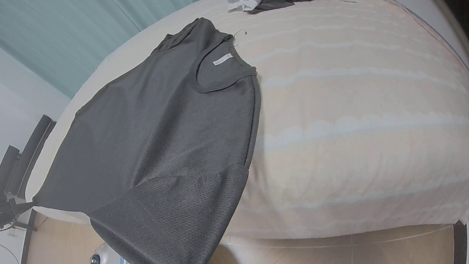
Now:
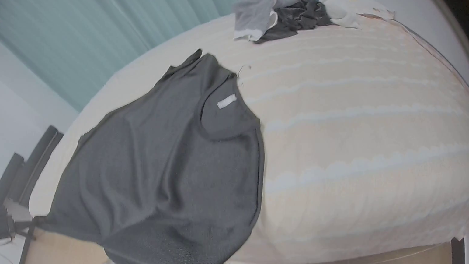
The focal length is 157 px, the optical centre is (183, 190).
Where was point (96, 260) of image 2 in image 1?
[94, 244]
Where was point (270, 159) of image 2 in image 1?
[271, 114]
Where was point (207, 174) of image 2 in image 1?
[201, 134]
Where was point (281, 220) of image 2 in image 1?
[286, 181]
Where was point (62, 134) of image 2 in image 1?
[55, 122]
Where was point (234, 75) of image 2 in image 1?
[230, 37]
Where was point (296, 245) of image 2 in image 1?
[303, 213]
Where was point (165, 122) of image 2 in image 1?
[156, 90]
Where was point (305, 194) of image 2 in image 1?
[313, 150]
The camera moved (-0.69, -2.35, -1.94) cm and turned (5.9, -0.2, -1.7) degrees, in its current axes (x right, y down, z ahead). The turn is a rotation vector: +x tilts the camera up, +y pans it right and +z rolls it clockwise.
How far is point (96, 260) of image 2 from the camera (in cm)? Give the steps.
Match in image 1: (94, 244)
Lens distortion: too large to triangulate
Depth ≈ 85.5 cm
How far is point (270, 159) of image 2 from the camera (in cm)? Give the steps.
Match in image 1: (271, 114)
Lens distortion: too large to triangulate
Depth ≈ 15.9 cm
